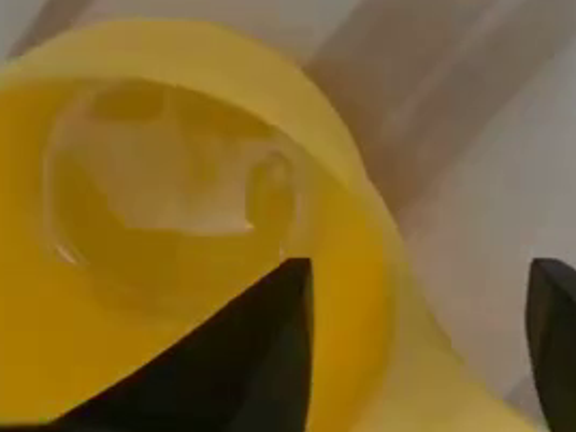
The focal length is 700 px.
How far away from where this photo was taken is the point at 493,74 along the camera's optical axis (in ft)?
0.436

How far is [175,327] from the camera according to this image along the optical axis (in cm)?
14.4

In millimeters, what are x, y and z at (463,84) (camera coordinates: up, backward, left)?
(26, -134, -35)

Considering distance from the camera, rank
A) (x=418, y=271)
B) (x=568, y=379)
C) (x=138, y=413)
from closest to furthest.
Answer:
1. (x=138, y=413)
2. (x=568, y=379)
3. (x=418, y=271)

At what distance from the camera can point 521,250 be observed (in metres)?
0.151

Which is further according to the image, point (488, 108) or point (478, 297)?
point (478, 297)

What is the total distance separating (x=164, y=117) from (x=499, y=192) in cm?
7.1

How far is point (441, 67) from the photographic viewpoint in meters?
0.133

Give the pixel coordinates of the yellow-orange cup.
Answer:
(91, 265)

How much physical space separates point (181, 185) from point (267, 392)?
0.069m

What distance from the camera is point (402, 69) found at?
133 millimetres

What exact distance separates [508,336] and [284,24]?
0.089 meters

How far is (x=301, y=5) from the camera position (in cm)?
12.9

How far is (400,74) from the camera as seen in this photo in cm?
13.4

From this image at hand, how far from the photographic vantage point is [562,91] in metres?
0.134

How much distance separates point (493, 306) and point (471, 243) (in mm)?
18

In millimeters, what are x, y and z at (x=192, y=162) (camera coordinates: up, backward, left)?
(11, -135, 18)

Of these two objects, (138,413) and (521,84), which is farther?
(521,84)
